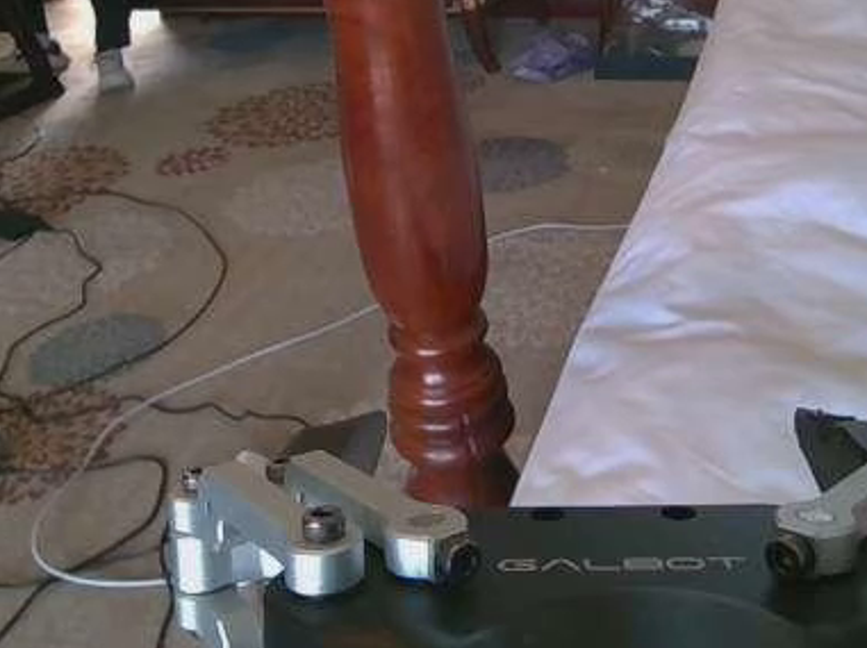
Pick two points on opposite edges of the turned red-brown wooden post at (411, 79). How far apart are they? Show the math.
Physical size ≈ 7.5 cm
Opposite edges: (340, 92), (452, 72)
Size in pixels = √((452 - 340)² + (92 - 72)²) = 114 px
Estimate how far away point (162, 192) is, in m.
2.30
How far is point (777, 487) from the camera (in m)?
0.39
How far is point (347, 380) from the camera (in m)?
1.52
